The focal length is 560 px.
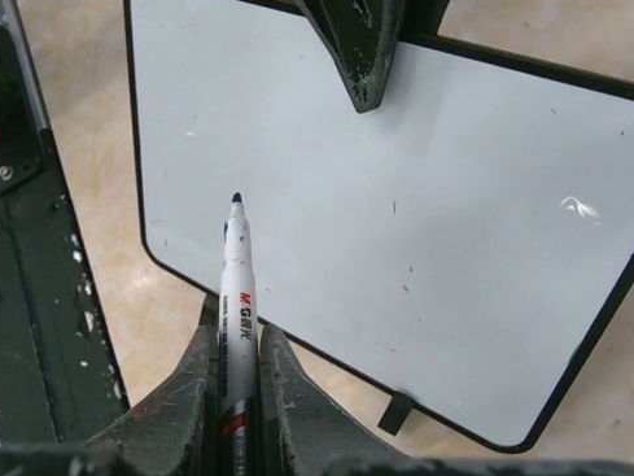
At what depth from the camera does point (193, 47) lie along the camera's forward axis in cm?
32.1

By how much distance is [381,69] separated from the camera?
247 millimetres

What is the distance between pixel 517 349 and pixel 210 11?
240mm

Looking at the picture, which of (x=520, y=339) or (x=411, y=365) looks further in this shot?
(x=411, y=365)

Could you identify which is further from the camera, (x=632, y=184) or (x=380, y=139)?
(x=380, y=139)

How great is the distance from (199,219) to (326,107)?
0.461 ft

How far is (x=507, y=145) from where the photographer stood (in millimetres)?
247

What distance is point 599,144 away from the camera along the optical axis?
23.3 cm

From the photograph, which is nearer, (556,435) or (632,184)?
(632,184)

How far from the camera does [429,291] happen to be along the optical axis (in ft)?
0.976

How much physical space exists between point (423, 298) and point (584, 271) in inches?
3.04

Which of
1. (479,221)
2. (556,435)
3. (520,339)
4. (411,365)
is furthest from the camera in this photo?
(556,435)

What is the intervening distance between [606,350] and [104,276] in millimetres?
375

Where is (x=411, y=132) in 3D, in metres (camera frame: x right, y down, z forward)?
(0.042, -0.047, 0.263)

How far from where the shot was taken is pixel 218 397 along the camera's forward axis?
0.091 meters

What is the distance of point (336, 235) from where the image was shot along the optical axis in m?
0.310

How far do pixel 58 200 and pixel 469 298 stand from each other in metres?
0.382

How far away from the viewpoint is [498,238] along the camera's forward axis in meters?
0.267

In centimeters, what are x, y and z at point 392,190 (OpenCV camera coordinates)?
(3.6, -2.3, 28.0)

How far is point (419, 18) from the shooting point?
9.70 inches

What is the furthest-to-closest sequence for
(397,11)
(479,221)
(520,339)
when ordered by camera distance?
(520,339)
(479,221)
(397,11)

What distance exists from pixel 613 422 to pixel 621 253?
153mm

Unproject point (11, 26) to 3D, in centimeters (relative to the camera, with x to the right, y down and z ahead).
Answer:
(-33.0, -22.8, 58.1)
